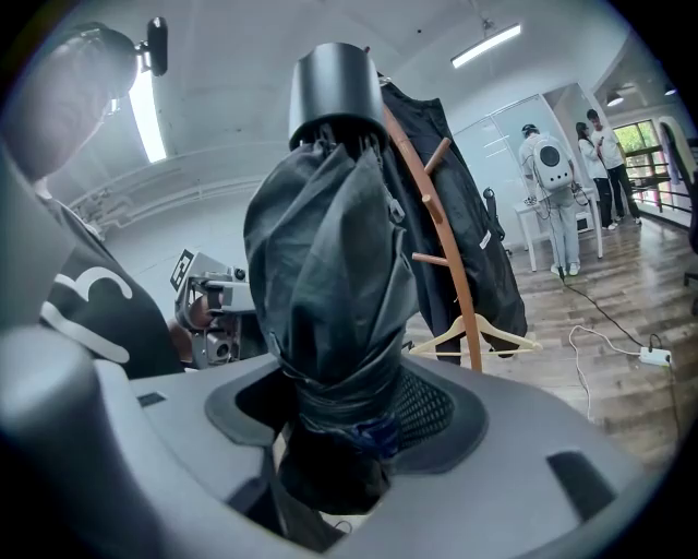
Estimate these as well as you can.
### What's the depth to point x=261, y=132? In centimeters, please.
That's 250.9 cm.

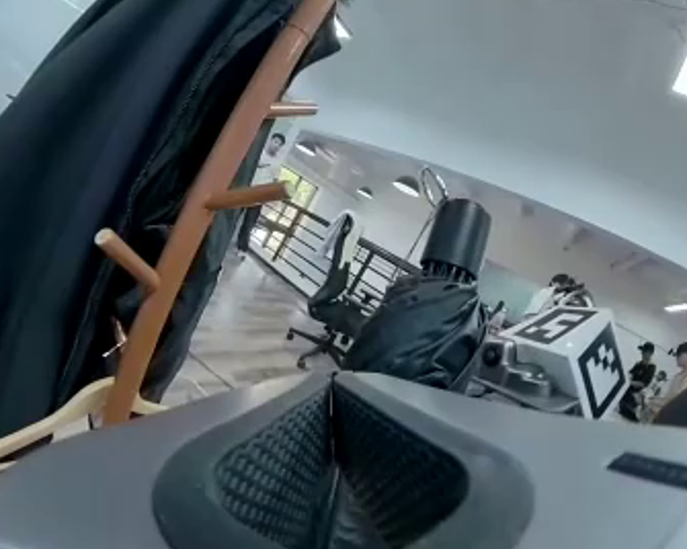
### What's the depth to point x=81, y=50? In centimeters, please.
That's 17.5 cm.

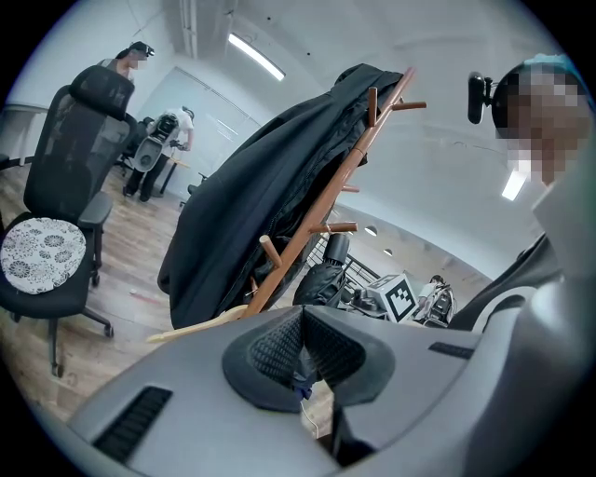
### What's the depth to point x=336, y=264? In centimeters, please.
That's 23.3 cm.

